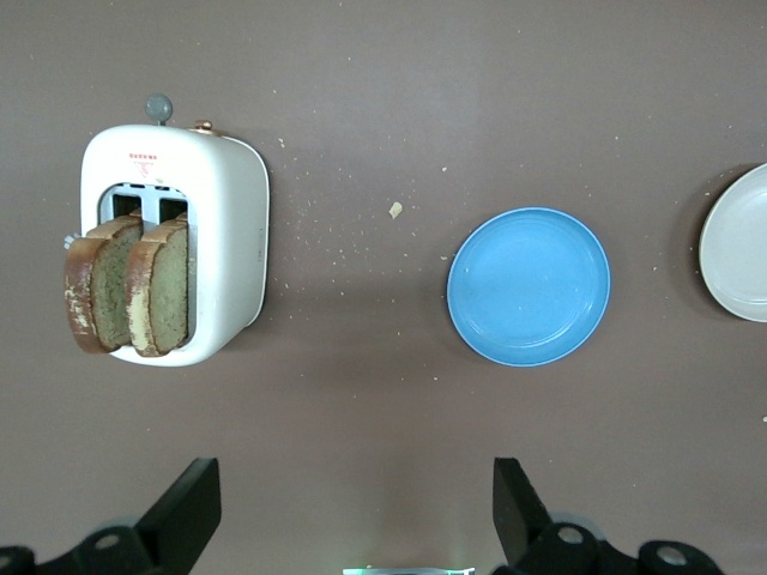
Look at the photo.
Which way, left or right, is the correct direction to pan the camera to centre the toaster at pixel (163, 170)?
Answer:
left
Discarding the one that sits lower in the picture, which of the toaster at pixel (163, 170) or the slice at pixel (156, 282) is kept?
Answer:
the toaster
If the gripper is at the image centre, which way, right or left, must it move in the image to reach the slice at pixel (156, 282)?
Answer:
left
